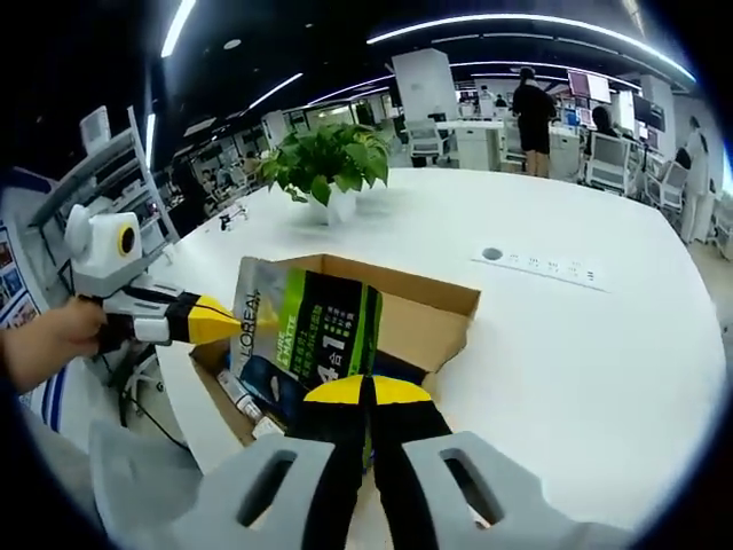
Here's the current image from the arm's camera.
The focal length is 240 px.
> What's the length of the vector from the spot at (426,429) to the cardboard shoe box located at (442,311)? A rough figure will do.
282 mm
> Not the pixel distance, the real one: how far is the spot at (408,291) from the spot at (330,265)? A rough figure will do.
165 mm
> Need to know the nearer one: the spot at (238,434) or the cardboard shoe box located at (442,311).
The spot at (238,434)
